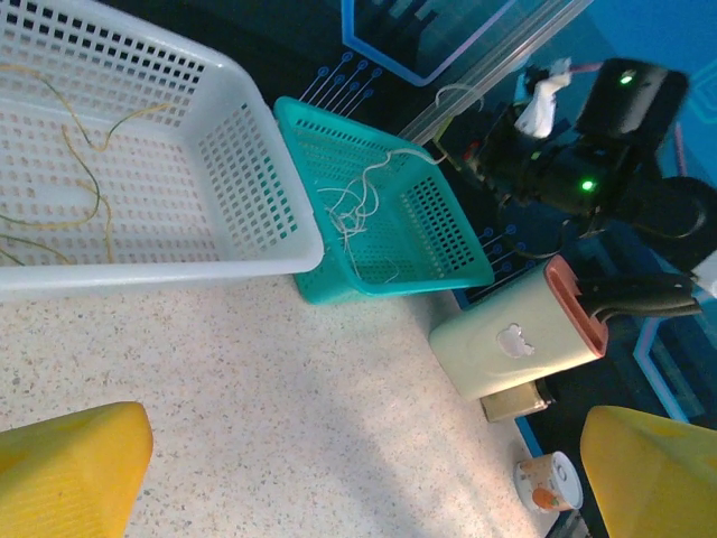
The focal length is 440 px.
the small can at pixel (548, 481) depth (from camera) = 59.6cm
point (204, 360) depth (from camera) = 39.3cm
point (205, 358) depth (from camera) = 39.5cm
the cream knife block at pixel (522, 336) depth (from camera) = 56.8cm
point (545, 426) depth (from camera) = 74.3cm
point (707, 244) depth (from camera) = 30.8cm
